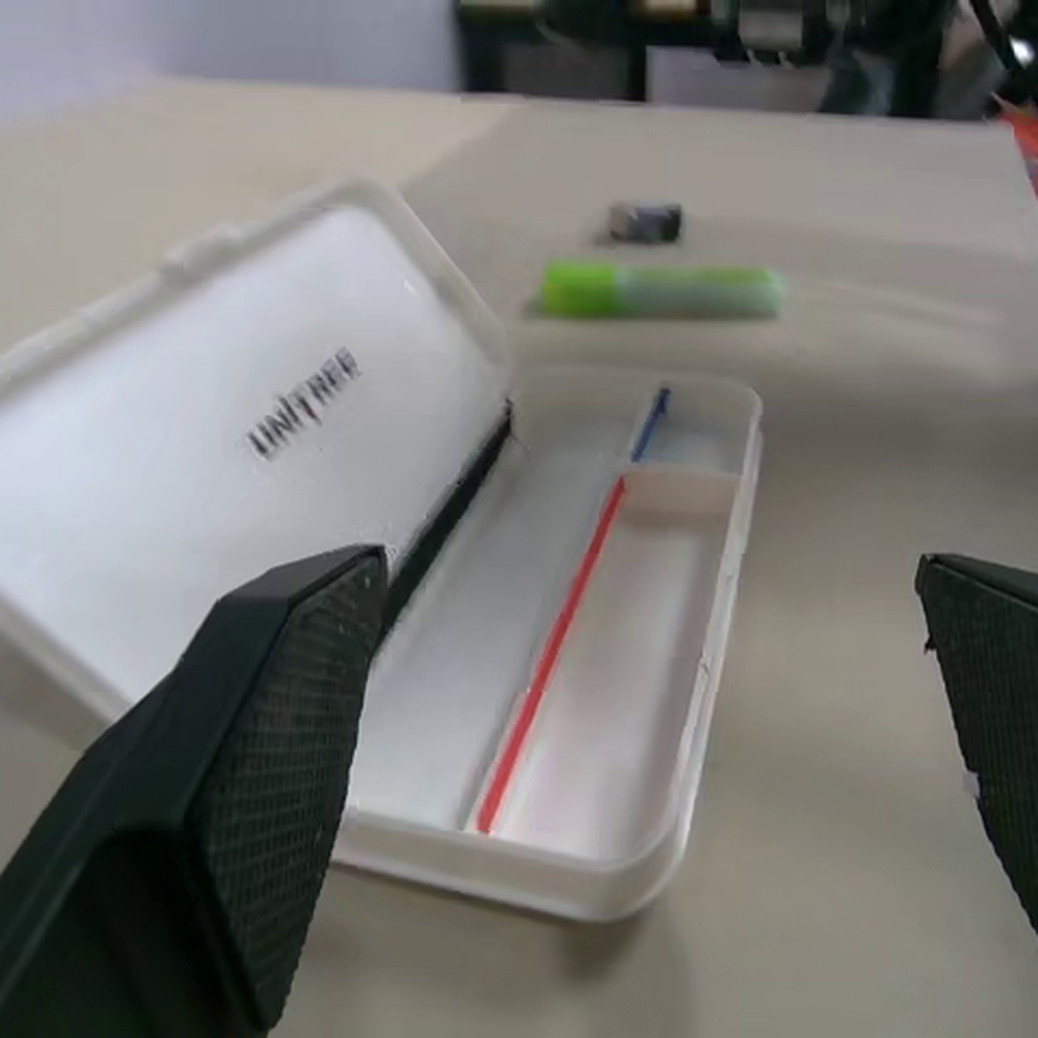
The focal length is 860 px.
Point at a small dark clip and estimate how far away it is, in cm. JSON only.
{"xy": [645, 221], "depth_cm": 46.1}
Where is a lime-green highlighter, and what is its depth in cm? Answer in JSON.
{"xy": [660, 290], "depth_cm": 38.3}
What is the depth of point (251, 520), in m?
0.205
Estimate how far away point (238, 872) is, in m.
0.062
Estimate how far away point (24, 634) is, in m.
0.157
